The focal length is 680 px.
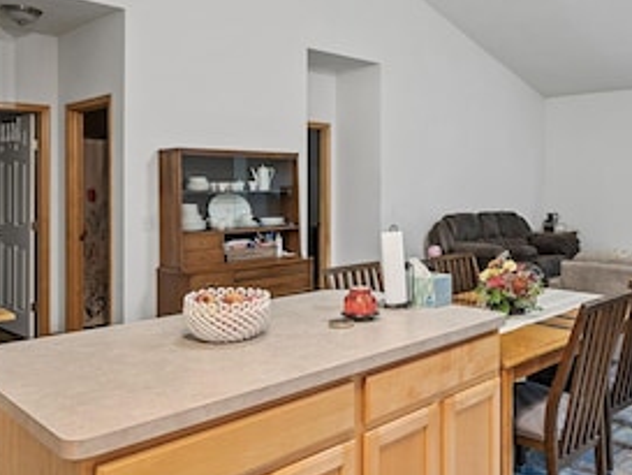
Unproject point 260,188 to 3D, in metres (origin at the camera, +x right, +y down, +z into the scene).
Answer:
(-0.41, -0.39, 5.35)

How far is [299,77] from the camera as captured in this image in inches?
222

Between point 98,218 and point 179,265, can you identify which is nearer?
point 179,265

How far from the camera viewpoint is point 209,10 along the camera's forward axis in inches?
200

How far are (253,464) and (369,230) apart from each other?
5139 millimetres

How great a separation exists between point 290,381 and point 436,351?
0.65 meters

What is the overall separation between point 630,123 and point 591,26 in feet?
6.39

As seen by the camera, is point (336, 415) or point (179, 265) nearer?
point (336, 415)

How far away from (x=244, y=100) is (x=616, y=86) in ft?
16.7

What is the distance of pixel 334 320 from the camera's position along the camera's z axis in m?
2.28

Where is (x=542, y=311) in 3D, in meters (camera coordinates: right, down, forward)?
(1.09, 0.35, 3.13)

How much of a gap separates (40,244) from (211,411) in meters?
4.68

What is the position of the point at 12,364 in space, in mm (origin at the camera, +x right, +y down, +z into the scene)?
(-752, 314, 1823)

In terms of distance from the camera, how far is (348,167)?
6.83 metres

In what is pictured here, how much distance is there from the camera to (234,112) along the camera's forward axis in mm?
5253

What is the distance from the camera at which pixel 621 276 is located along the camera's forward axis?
4.08 meters

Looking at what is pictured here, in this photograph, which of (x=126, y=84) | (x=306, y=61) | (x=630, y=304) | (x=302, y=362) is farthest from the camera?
(x=306, y=61)

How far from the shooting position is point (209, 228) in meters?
5.00

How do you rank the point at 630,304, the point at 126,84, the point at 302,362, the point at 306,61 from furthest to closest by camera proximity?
the point at 306,61
the point at 126,84
the point at 630,304
the point at 302,362

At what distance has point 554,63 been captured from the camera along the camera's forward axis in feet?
24.9

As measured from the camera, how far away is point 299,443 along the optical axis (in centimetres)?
171

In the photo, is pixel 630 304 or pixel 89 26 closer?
pixel 630 304

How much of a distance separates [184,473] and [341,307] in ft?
3.78
